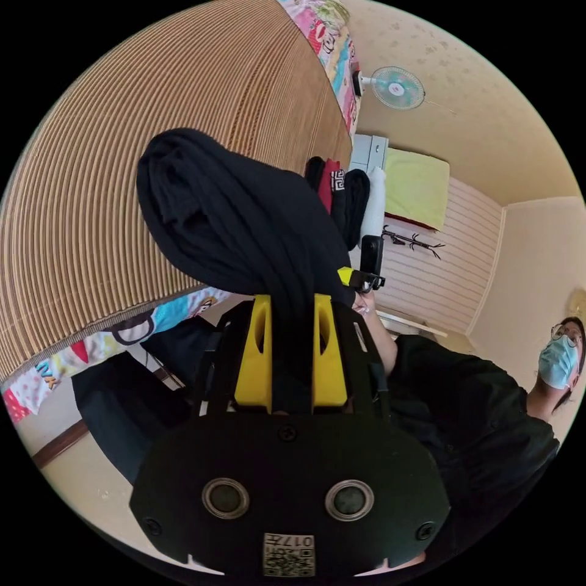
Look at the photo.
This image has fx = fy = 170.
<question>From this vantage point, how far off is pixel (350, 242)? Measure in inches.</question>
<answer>32.1</answer>
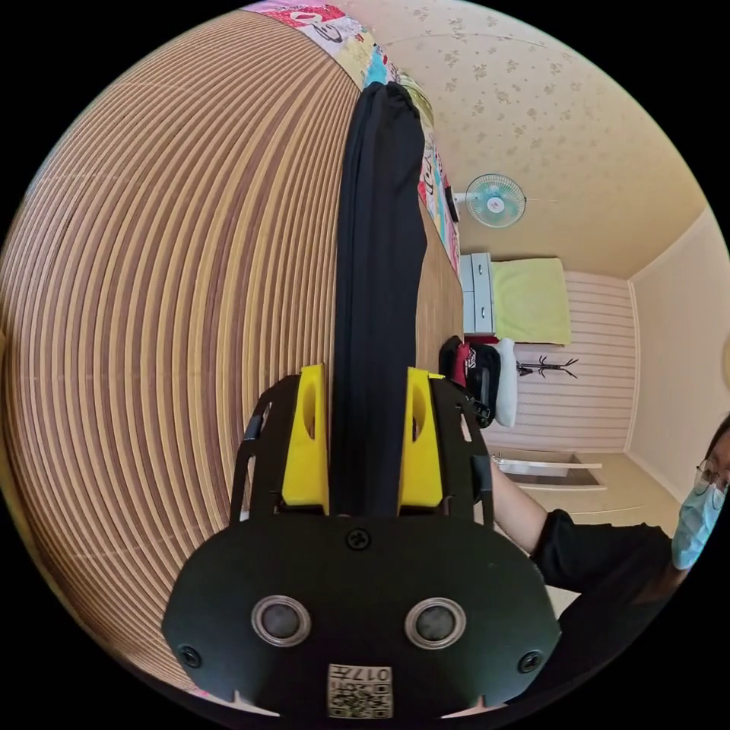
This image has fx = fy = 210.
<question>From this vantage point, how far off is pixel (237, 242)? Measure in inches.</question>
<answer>5.8</answer>
